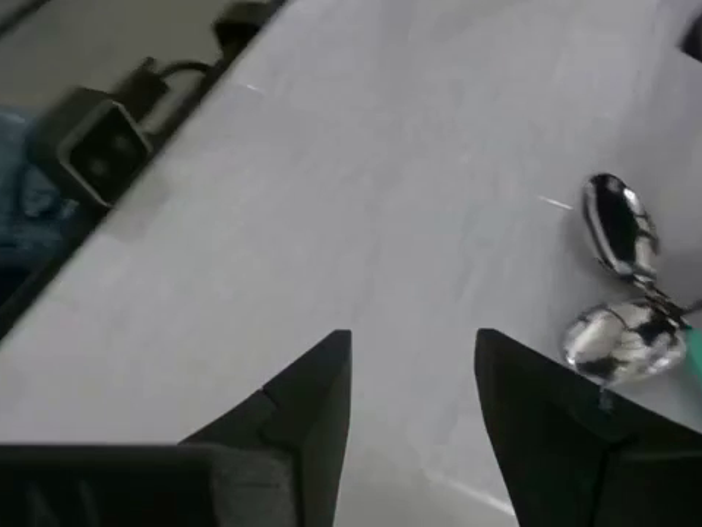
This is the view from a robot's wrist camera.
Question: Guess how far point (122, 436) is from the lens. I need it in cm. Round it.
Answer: 19 cm

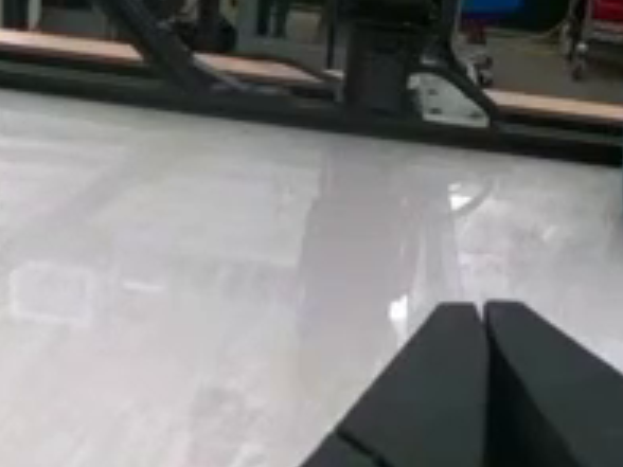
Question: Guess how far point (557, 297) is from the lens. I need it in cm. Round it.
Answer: 52 cm

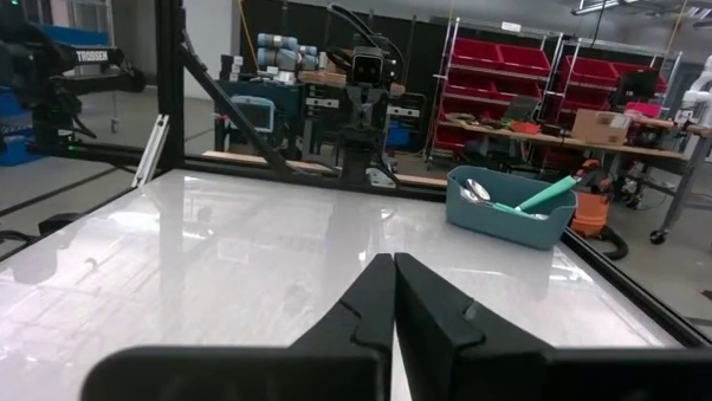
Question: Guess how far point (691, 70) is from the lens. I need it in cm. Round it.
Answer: 431 cm

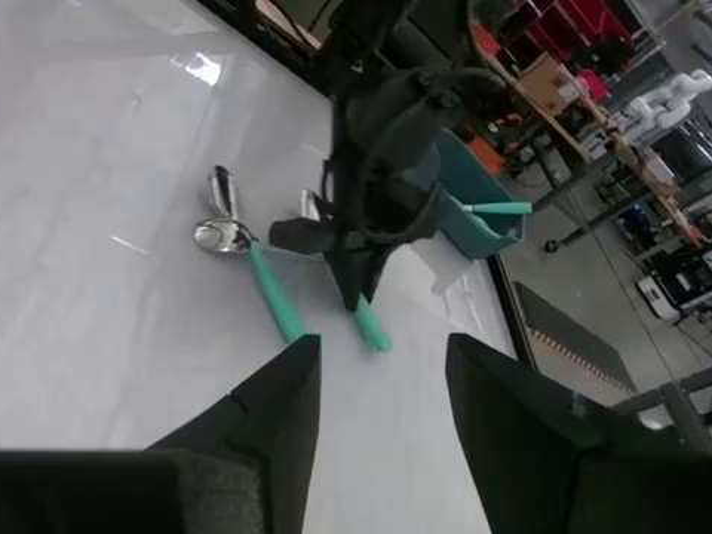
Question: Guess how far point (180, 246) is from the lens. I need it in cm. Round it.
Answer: 37 cm

